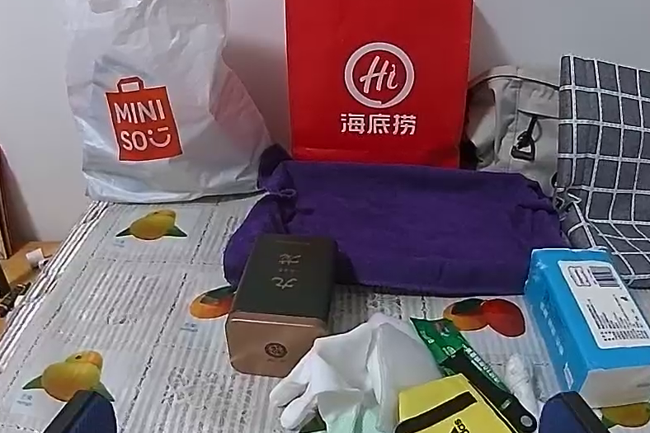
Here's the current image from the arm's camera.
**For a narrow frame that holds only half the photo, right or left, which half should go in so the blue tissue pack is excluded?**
Left.

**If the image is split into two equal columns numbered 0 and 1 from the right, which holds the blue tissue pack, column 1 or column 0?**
Column 0.

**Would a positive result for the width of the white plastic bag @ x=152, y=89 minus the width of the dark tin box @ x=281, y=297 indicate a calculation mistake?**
No.

